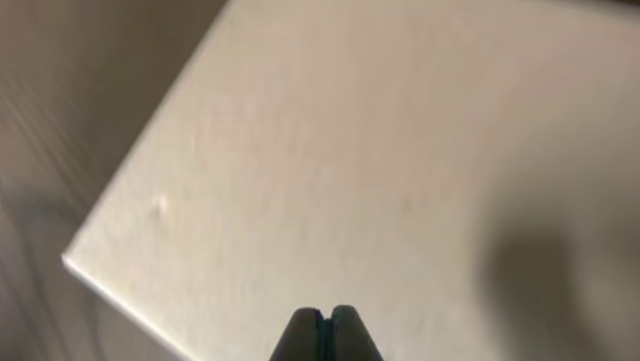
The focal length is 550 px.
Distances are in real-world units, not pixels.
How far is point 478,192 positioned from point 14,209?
355 mm

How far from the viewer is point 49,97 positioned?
15.23 inches

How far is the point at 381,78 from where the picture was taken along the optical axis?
0.160m

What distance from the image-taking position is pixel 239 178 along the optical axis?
172 mm

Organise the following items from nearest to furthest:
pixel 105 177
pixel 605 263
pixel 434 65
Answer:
pixel 605 263, pixel 434 65, pixel 105 177

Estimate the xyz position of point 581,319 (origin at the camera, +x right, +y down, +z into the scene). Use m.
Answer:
(0.061, 0.032, 0.130)

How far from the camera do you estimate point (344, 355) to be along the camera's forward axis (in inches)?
3.05

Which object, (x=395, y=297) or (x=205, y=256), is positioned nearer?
(x=395, y=297)

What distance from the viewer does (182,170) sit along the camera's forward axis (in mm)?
182

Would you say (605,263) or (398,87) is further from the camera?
(398,87)

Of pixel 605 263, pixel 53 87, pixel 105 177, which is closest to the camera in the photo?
pixel 605 263

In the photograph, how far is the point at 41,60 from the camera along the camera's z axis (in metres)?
0.398

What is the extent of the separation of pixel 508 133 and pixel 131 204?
12.3 centimetres

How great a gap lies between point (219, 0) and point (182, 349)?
0.752 ft

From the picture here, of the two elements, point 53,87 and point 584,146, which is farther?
point 53,87

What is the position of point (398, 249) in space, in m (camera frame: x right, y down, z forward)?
(0.021, 0.018, 0.148)

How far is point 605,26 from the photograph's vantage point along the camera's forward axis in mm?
138

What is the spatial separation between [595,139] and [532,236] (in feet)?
0.093

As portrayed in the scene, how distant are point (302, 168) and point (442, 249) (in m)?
0.047

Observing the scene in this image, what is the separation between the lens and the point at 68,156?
14.56 inches

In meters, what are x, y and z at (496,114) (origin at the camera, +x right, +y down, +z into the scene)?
(0.047, -0.018, 0.145)

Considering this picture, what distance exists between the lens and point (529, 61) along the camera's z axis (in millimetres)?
144

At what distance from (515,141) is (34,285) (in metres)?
0.339
